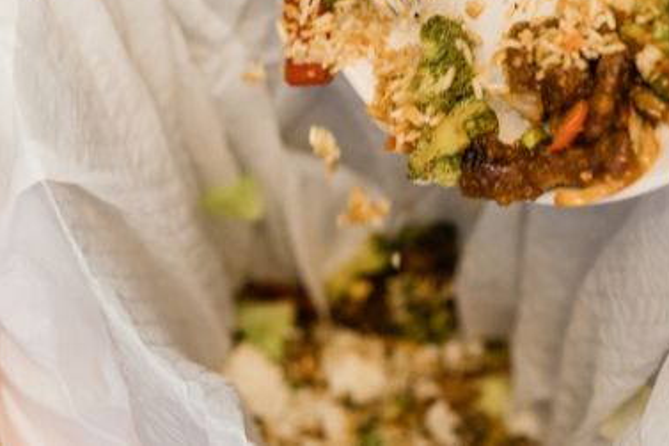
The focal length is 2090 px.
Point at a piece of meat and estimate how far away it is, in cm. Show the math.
Pixel: (543, 167)
Edge pixels: (460, 176), (636, 157)
Span in the image = √((636 - 460)² + (176 - 157)²) = 177 px
True span ≈ 7.3 cm
Distance = focal length × true span / span in the image = 2090 × 7.3 / 177 = 86.2 cm
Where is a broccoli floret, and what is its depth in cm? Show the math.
Pixel: (400, 285)
Edge pixels: (334, 315), (456, 258)
Span in the image = √((456 - 334)² + (315 - 258)²) = 135 px
True span ≈ 7.3 cm
Distance = focal length × true span / span in the image = 2090 × 7.3 / 135 = 113.0 cm
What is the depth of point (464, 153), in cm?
87.1
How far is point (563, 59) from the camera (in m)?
0.863
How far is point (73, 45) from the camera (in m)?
0.913
